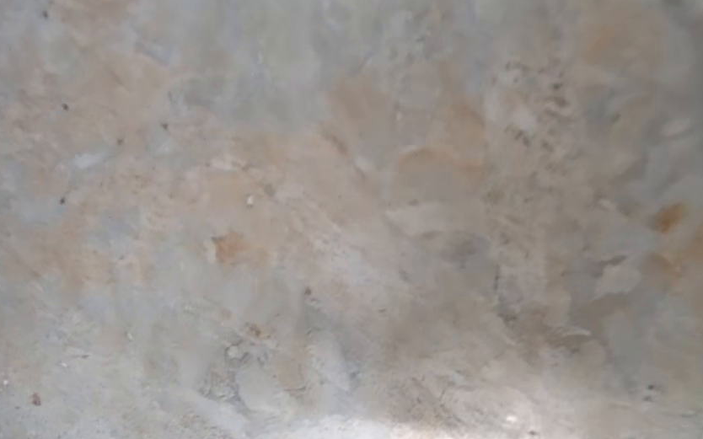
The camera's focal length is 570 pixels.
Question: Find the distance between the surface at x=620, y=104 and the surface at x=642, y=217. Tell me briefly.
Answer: Looks like 18 millimeters.

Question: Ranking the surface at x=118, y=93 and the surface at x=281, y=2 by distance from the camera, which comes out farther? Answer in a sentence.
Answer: The surface at x=118, y=93 is further.

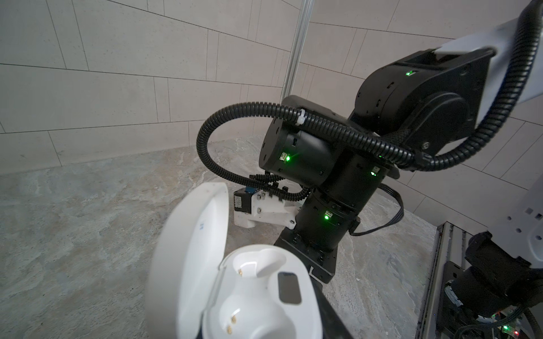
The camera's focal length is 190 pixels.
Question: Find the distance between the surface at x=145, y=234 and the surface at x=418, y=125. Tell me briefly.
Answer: Looks like 395 millimeters.

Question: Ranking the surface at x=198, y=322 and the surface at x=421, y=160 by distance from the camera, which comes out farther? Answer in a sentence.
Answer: The surface at x=421, y=160 is further.

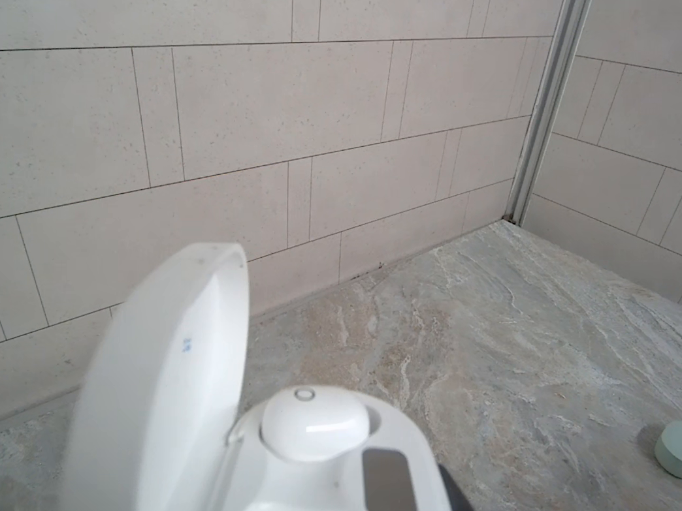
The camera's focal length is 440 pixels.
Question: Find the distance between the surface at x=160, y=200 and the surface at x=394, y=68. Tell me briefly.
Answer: Looks like 350 millimeters.

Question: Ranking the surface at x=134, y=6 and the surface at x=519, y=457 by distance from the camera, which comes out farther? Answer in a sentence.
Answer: The surface at x=519, y=457 is further.

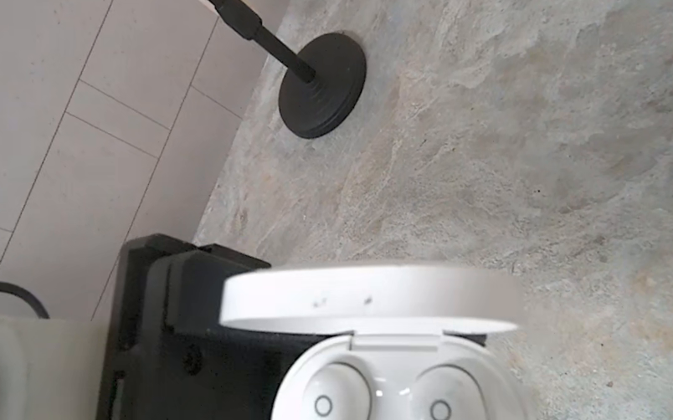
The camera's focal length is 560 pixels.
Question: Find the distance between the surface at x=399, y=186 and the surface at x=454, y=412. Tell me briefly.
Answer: Looks like 431 millimeters.

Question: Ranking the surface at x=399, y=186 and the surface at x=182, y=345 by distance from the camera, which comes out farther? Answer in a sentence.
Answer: The surface at x=399, y=186 is further.

